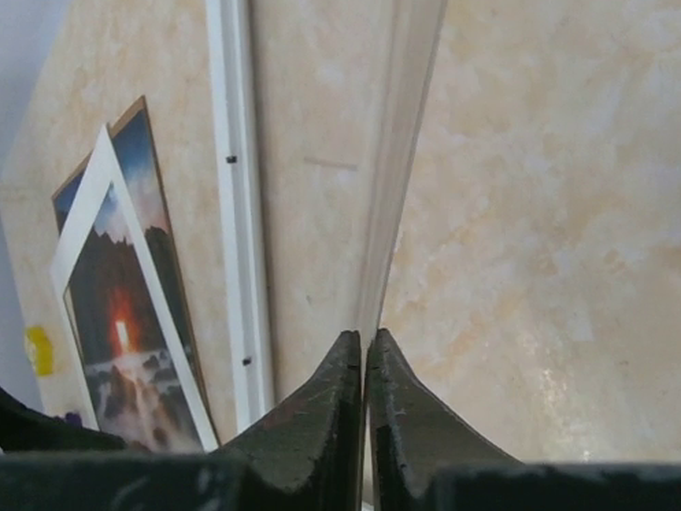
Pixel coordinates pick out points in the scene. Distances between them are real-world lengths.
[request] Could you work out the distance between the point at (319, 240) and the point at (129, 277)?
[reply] approx. 29.9 cm
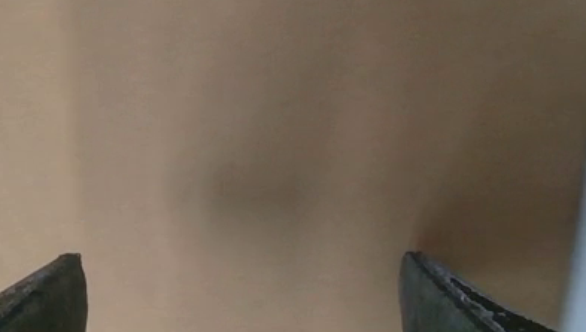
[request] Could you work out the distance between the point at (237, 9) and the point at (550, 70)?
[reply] approx. 7.3 cm
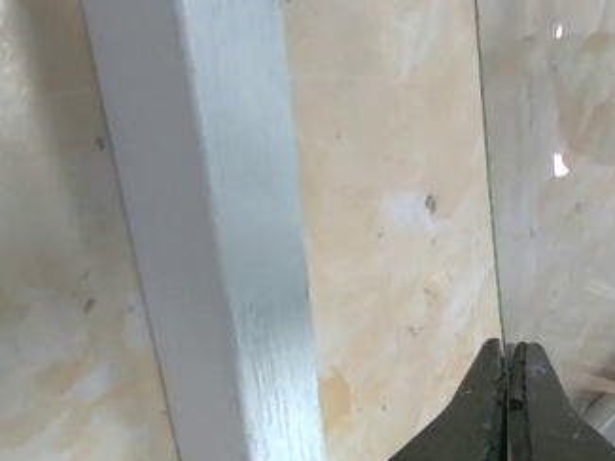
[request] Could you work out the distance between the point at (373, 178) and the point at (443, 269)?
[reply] approx. 4.5 cm
